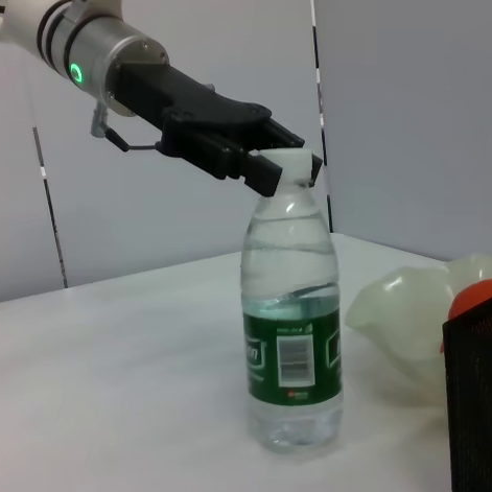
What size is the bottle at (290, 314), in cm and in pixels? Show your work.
Physical size ≈ 18.5 cm
Edges: (286, 149), (295, 449)
Size in pixels = √((295 - 286)² + (449 - 149)²) = 300 px
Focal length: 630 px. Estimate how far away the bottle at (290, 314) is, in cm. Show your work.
Depth = focal length · physical size / size in pixels = 630 · 18.5 / 300 = 38.9 cm
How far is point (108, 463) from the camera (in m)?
0.409
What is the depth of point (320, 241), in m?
0.372
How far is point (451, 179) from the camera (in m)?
0.722
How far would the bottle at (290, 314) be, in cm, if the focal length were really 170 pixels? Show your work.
Depth = focal length · physical size / size in pixels = 170 · 18.5 / 300 = 10.5 cm
